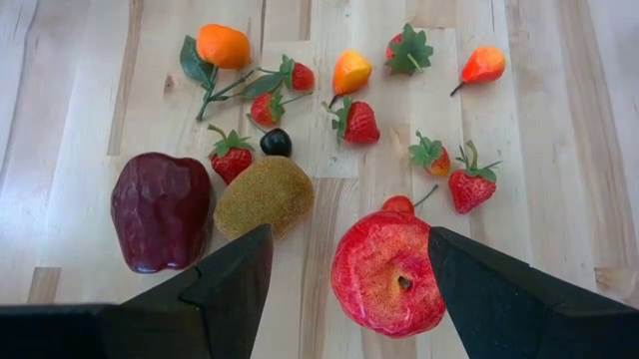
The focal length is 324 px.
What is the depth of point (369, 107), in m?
0.251
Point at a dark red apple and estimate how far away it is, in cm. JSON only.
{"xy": [161, 211], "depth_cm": 20.8}
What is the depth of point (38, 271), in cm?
26.0
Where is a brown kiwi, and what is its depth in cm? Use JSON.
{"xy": [265, 194], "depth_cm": 21.2}
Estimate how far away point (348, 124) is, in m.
0.247
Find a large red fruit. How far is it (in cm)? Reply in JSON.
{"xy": [389, 271], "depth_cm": 18.4}
